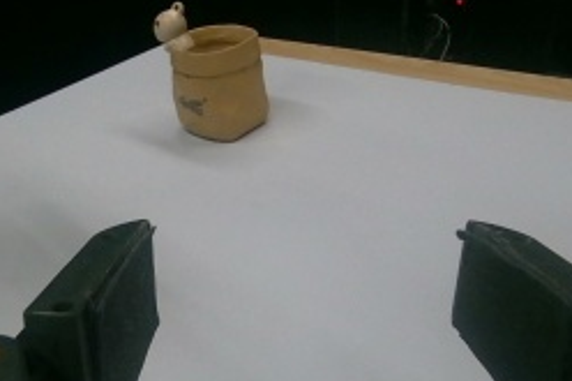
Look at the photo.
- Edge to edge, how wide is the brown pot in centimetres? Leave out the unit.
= 7.1
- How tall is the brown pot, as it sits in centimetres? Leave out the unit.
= 7.5
